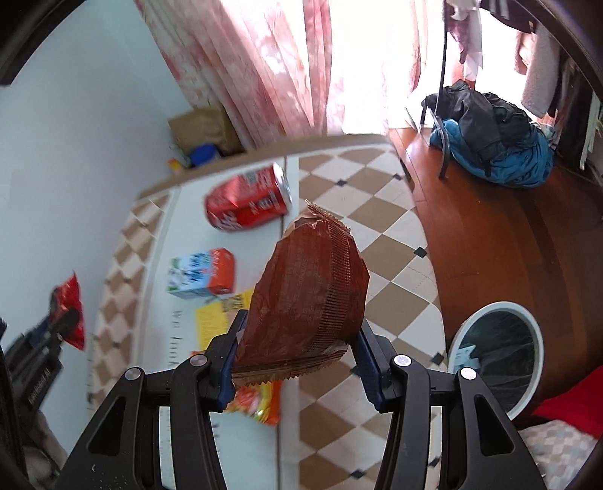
What's the range from the camera to the red soda can located at 249,205 in millimetres? Roughly is fine. Format: JSON
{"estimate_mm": 266}

Check the photo: how much farther is point 218,71 than the brown snack bag located at 309,298 in millimetres? Roughly is fine. Format: JSON
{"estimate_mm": 446}

What distance separates point 234,416 from the camera in millimetres? Roughly is fine. Format: JSON
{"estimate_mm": 202}

Could you check which is nearer to the camera, point 476,276 or point 329,345? Format: JSON
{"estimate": "point 329,345"}

dist the brown snack bag located at 309,298 to point 187,82 in millimetres? Roughly is fine. Format: JSON
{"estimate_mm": 1115}

Point 363,63 is less than 300mm from camera, true? Format: JSON
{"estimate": false}

